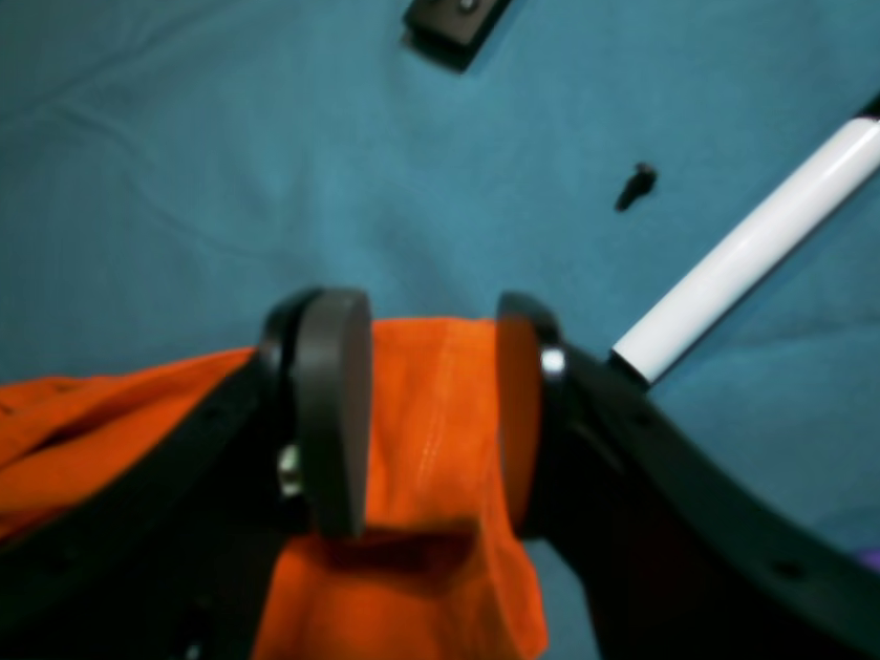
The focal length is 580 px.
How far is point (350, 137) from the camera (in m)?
0.263
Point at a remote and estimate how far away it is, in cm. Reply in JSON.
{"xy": [456, 3], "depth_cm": 24.3}
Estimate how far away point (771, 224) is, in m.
0.185
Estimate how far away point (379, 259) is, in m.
0.245
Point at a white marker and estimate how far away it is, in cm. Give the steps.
Location: (876, 132)
Edges: (783, 183), (819, 222)
Span in pixels = √((819 − 783)² + (222 − 183)²) = 53 px
Actual span ≈ 1.7 cm
Depth = focal length × actual span ÷ span in pixels = 580 × 1.7 ÷ 53 = 18.6 cm
